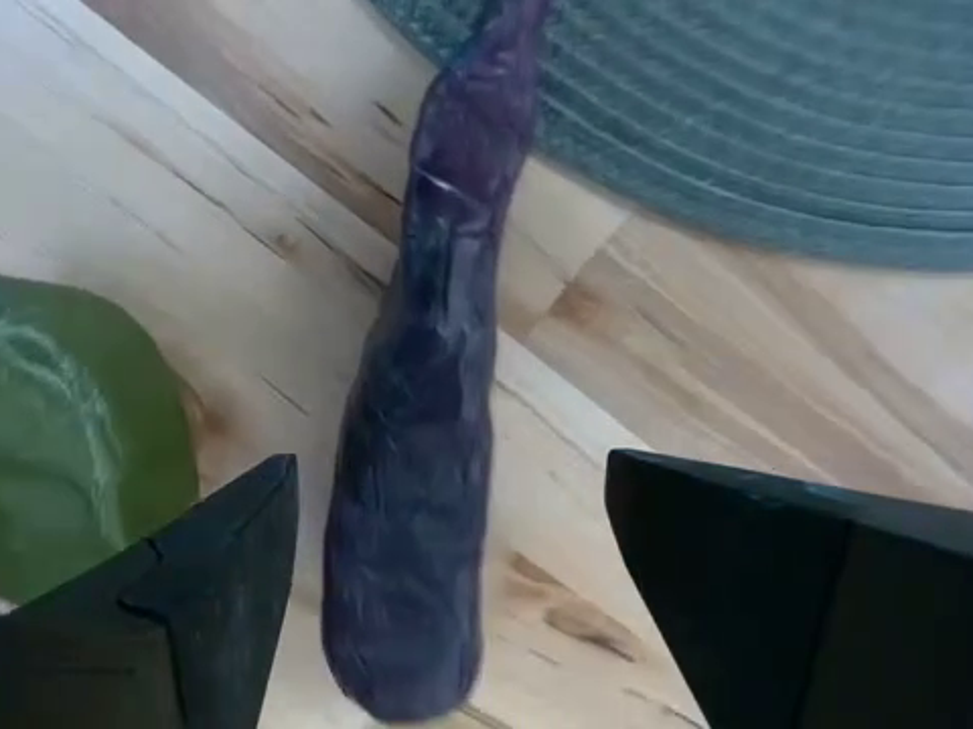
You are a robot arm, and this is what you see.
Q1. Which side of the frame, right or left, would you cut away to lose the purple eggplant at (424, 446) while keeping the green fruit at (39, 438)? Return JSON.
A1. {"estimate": "right"}

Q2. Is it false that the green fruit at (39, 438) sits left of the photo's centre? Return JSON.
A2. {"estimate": "no"}

